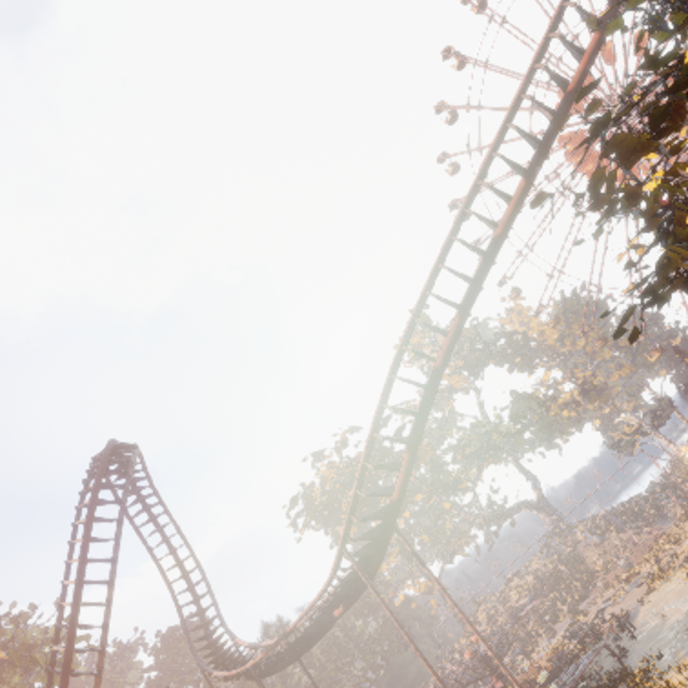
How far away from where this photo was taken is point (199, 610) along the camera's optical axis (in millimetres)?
35599

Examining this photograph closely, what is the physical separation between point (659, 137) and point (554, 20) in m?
15.7

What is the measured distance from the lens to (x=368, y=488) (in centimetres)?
5703

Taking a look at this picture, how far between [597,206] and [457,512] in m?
63.2

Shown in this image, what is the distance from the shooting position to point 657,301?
187 inches

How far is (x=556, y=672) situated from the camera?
2758 centimetres

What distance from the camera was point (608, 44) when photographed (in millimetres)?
52497

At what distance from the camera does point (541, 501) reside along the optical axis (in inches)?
2577

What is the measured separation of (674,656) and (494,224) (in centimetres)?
1718

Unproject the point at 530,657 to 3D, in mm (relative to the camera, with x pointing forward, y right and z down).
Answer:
(46686, 15131, 25386)

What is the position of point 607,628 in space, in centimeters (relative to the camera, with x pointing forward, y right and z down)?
(2880, 1314, 1420)

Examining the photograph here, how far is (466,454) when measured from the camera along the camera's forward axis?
65.9 m

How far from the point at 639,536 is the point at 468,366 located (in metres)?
26.9

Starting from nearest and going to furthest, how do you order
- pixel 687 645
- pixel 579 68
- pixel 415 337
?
pixel 579 68 < pixel 687 645 < pixel 415 337

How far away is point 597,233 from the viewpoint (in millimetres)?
5452

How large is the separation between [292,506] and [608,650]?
35.7 meters

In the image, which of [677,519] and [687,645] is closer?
[687,645]

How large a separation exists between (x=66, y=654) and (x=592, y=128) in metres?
27.9

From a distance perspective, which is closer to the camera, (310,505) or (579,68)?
(579,68)

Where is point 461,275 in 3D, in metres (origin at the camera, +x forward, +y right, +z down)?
(17.89, 3.62, -2.09)

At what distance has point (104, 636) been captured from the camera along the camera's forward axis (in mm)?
25003

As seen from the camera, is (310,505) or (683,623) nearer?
(683,623)

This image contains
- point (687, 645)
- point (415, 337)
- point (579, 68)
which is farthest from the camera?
point (415, 337)
